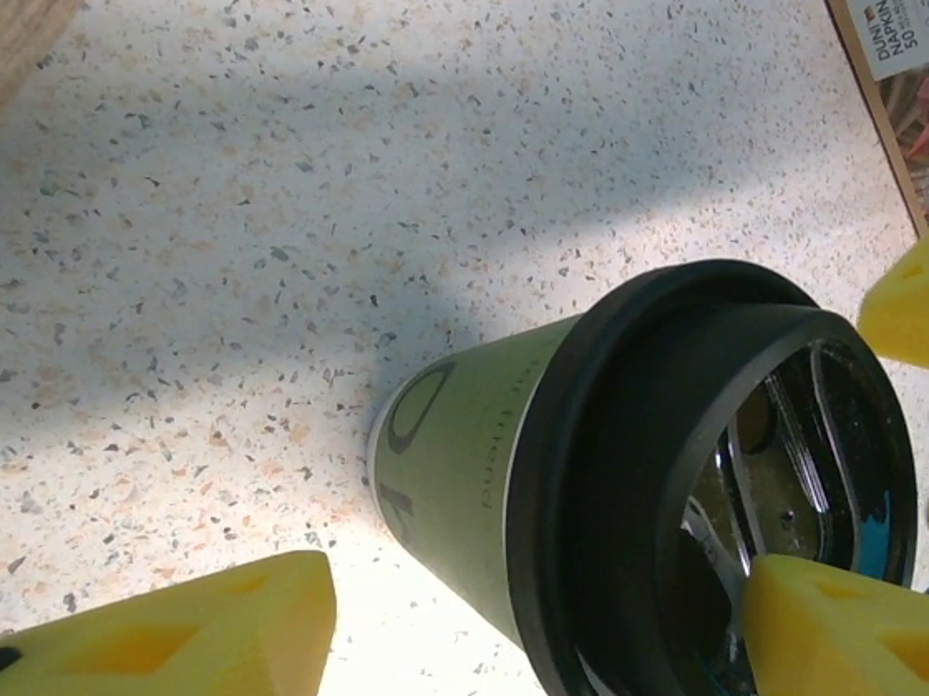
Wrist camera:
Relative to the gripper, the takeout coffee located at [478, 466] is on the left.
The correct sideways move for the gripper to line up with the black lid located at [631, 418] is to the right.
